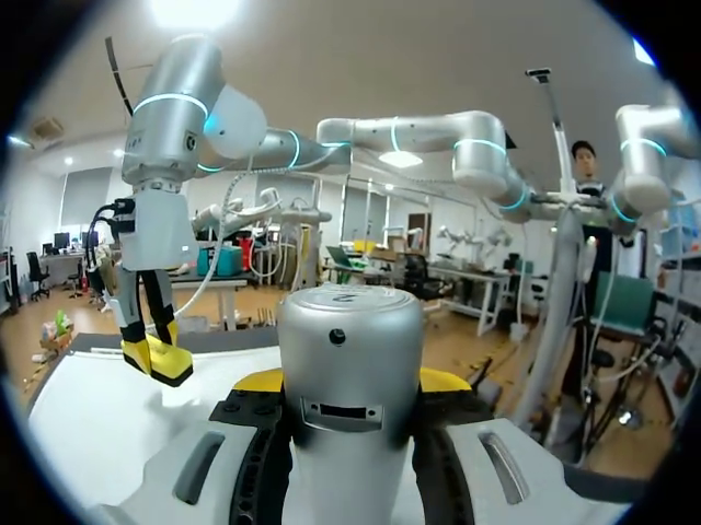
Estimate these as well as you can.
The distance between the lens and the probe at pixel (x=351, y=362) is 0.06 meters.
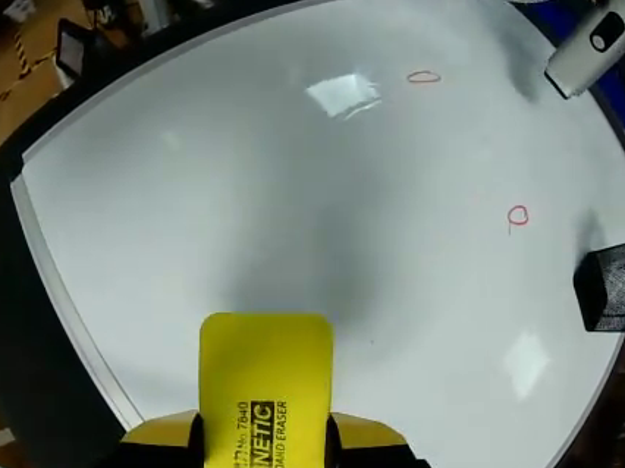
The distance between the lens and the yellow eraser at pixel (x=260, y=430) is 0.08 meters.
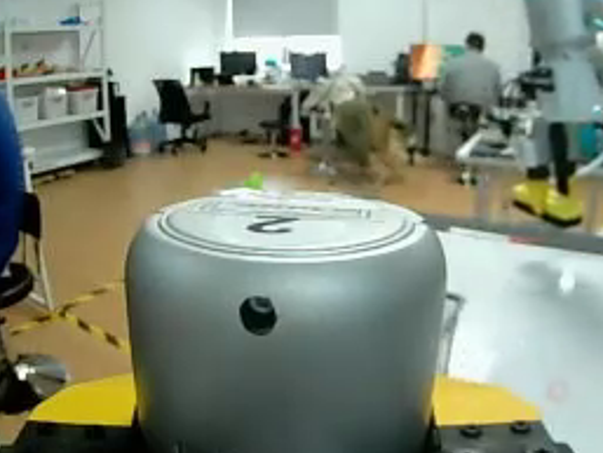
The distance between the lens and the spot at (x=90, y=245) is 2.82 meters.
